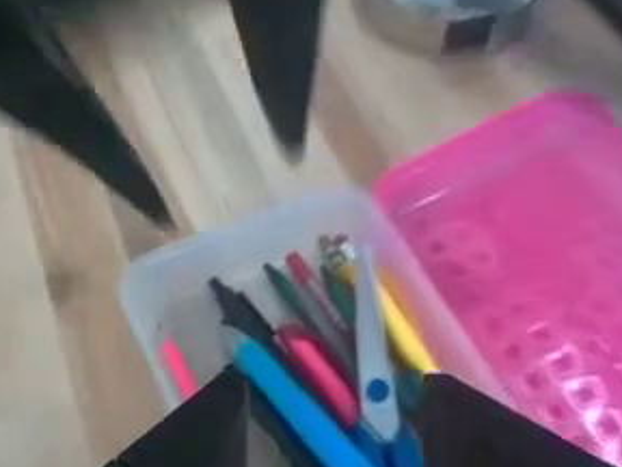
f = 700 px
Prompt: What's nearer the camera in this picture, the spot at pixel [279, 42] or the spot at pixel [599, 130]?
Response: spot at pixel [279, 42]

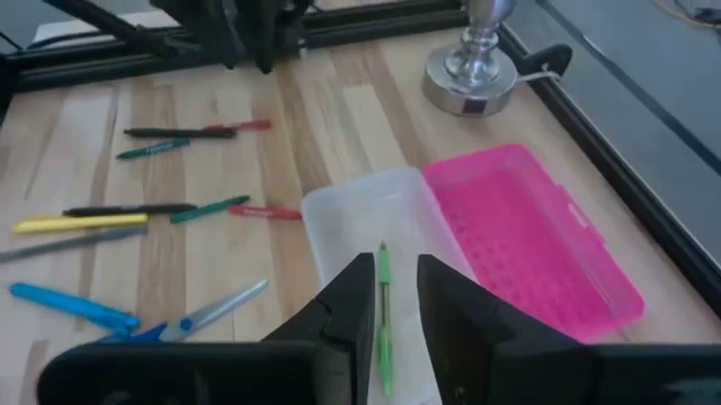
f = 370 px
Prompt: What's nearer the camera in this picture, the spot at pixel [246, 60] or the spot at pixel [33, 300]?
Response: spot at pixel [33, 300]

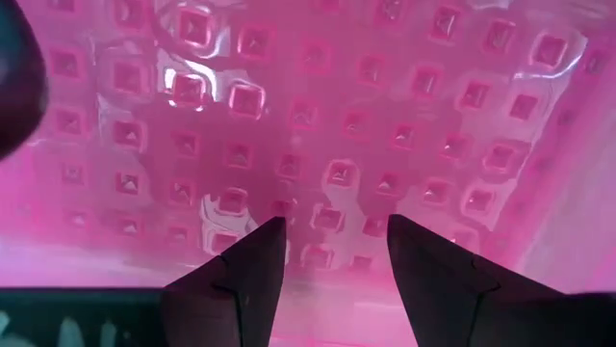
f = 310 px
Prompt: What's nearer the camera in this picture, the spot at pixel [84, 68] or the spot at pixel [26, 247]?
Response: spot at pixel [84, 68]

